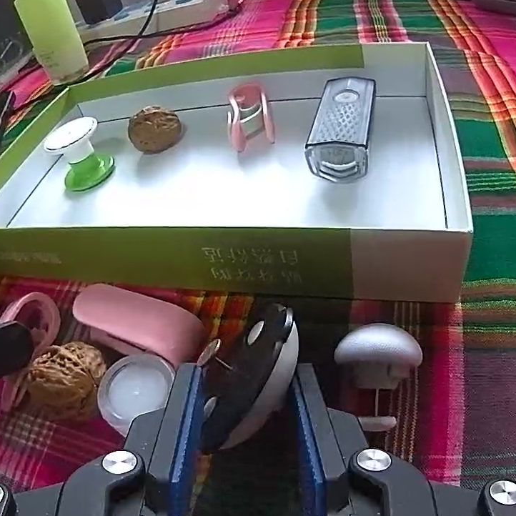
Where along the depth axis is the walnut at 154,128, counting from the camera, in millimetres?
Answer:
About 234 mm
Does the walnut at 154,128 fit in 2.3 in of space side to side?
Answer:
Yes
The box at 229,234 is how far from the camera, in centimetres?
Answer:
About 14.1 cm
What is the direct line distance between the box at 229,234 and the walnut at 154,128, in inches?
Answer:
About 4.9 in
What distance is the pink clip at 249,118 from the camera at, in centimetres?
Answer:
About 22.2 cm
